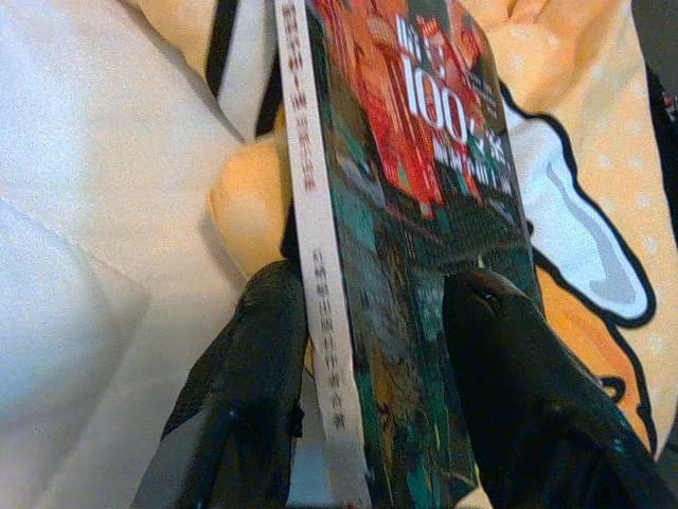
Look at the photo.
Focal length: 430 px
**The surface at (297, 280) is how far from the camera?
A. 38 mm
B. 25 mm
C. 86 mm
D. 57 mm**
C

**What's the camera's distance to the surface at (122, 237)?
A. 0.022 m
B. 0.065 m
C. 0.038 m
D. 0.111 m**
D

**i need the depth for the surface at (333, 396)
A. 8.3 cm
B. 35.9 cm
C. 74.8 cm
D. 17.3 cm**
A

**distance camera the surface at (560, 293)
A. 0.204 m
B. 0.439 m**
A

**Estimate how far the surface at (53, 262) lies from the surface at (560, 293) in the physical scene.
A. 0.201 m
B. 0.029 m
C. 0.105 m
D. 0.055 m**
A

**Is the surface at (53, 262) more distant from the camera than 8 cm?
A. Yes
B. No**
A

